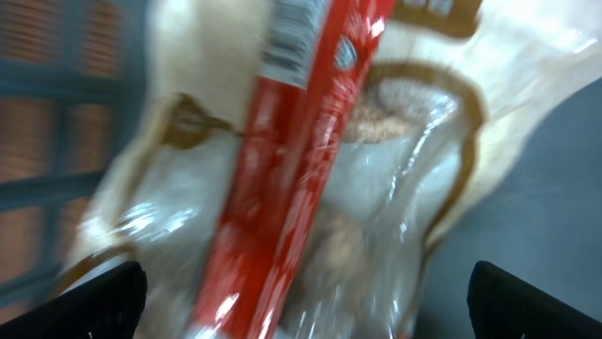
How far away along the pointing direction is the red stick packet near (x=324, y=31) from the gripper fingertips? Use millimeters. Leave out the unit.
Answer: 21
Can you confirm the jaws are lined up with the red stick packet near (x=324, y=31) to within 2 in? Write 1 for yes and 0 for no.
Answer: 0
